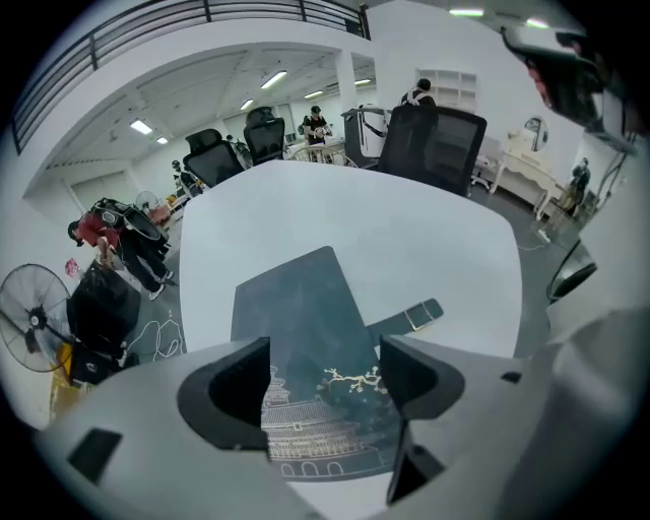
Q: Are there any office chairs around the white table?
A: Yes, there are black ones.
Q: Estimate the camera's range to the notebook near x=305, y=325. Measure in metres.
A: around 0.153 m
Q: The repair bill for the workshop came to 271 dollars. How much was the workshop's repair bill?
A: 271 dollars
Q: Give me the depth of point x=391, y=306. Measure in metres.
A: around 0.163 m
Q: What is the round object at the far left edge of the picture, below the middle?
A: It is an electric fan with a wire cage.
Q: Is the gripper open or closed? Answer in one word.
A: Open
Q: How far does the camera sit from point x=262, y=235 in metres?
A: around 0.294 m
